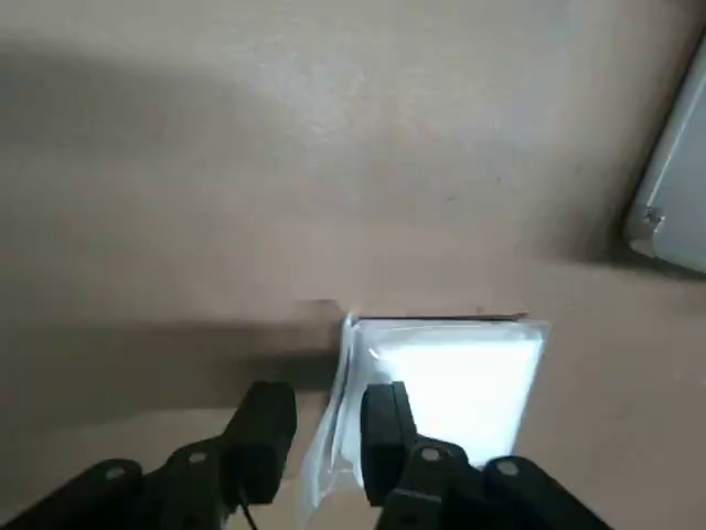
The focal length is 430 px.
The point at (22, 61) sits 11.8 centimeters from the camera.
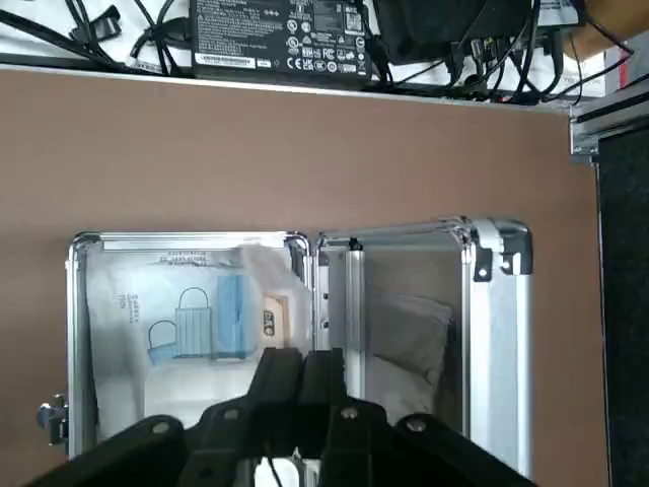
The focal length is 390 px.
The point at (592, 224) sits 54.6 centimeters from the camera.
